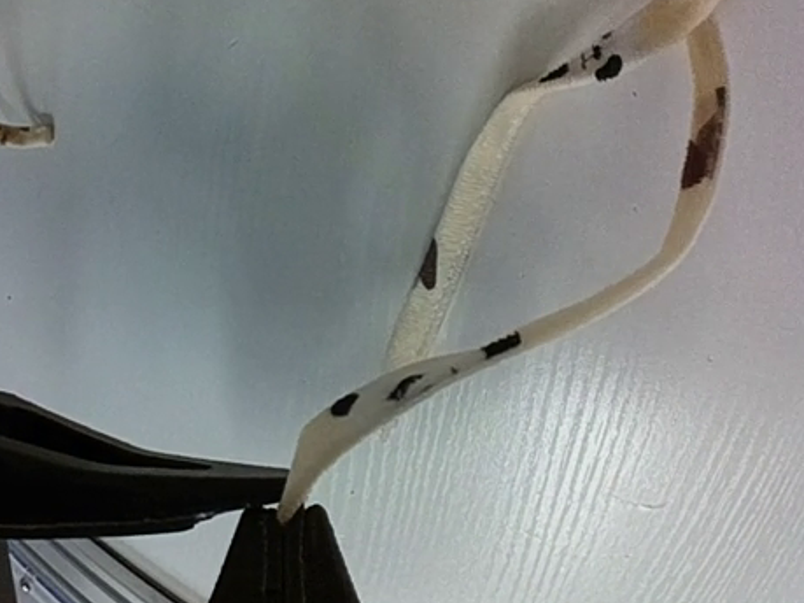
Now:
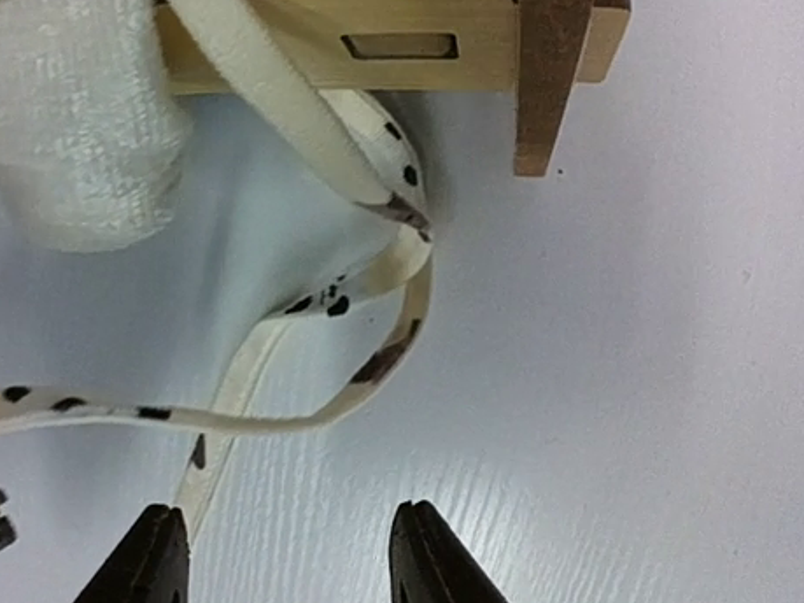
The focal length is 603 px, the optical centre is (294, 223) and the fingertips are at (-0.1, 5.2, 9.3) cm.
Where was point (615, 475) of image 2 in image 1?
out of view
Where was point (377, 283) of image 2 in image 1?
[659, 34]
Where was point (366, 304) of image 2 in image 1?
[644, 63]
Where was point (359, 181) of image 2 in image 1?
out of view
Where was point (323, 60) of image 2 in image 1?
out of view
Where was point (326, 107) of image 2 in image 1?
out of view
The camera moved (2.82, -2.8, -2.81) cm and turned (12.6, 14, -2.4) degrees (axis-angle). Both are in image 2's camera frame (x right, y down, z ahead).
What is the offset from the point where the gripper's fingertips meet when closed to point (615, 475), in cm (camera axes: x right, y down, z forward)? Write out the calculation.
Match in image 1: out of view, so can't triangulate
Estimated depth ≈ 15.2 cm
Right of the camera ≈ 9.6 cm
Down from the camera ≈ 7.5 cm
Offset = (right, down, depth) - fingertips = (9.6, 7.5, 15.2) - (-0.1, 5.2, 9.3) = (9.7, 2.3, 5.9) cm
Would closing now pinch that exact spot? no
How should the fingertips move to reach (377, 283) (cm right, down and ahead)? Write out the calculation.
Match in image 1: (659, 34)
Lens distortion: too large to triangulate
Estimated depth ≈ 16.3 cm
Right of the camera = (x - centre x) * depth / focal length = (377 - 294) * 16.3 / 603 = 2.2 cm
Down from the camera = (y - centre y) * depth / focal length = (283 - 223) * 16.3 / 603 = 1.6 cm
Offset = (right, down, depth) - fingertips = (2.2, 1.6, 16.3) - (-0.1, 5.2, 9.3) = (2.3, -3.6, 7.0) cm
Would closing now pinch that exact spot? no
